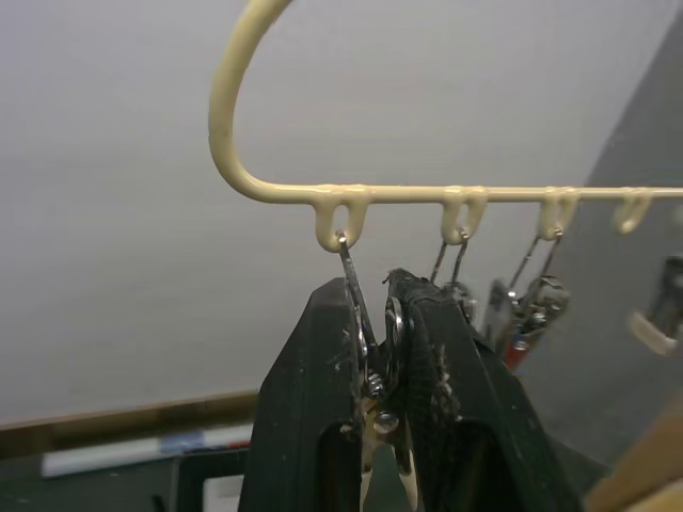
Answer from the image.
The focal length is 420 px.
Query: Could you check which is nearer to the camera, the surface at (323, 222) or the surface at (207, 486)? Use a full sentence.
Result: From the camera's viewpoint, the closer of the surface at (323, 222) and the surface at (207, 486) is the surface at (323, 222).
Query: Quick one: depth of the surface at (301, 386)? Use a full sentence.
Result: Measured from the camera, the surface at (301, 386) is 2.5 in away.
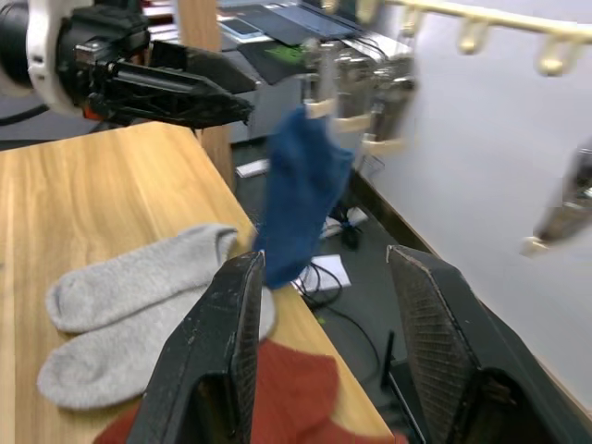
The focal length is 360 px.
Query: Could you check which is nearer to the camera, the surface at (503, 342) or the surface at (79, 278)? Use a full sentence.
Result: From the camera's viewpoint, the closer of the surface at (503, 342) and the surface at (79, 278) is the surface at (503, 342).
Query: Quick one: depth of the surface at (39, 299)? Use a full sentence.
Result: Measured from the camera, the surface at (39, 299) is 12.7 in away.
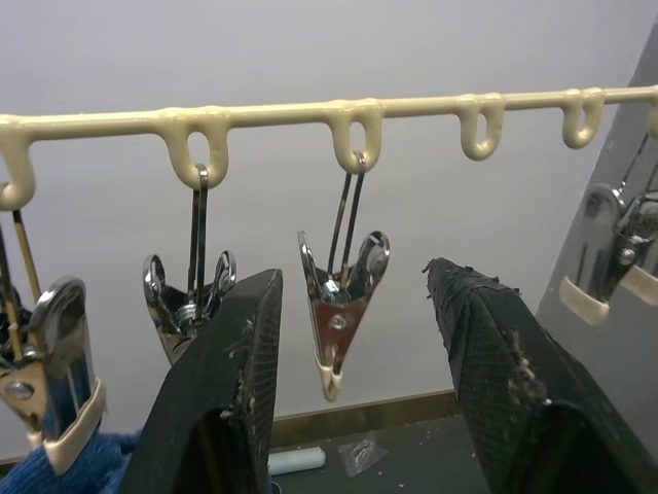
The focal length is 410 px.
Query: Could you check which is nearer to the camera, the surface at (72, 285) or the surface at (517, 404)? Use a full sentence.
Result: From the camera's viewpoint, the closer of the surface at (72, 285) and the surface at (517, 404) is the surface at (517, 404).
Query: Quick one: depth of the surface at (623, 237)? Use a full sentence.
Result: Measured from the camera, the surface at (623, 237) is 5.9 in away.
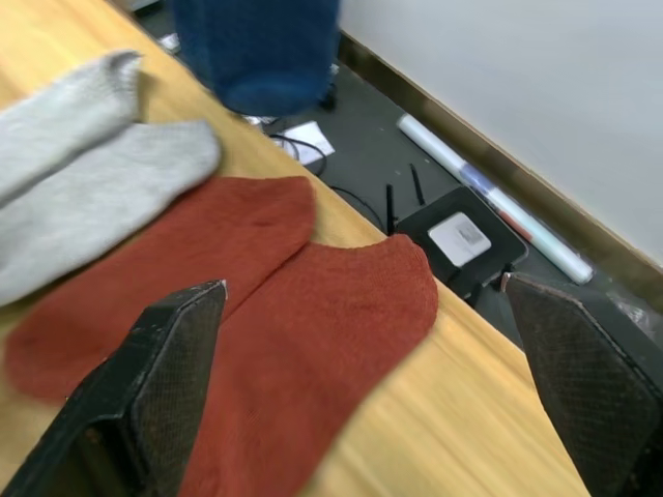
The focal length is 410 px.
Query: Could you check which is nearer to the camera, the surface at (168, 346) or the surface at (38, 163)? Use a full sentence.
Result: From the camera's viewpoint, the closer of the surface at (168, 346) and the surface at (38, 163) is the surface at (168, 346).
Query: Quick one: depth of the surface at (20, 395)? Use a full sentence.
Result: Measured from the camera, the surface at (20, 395) is 7.7 in away.
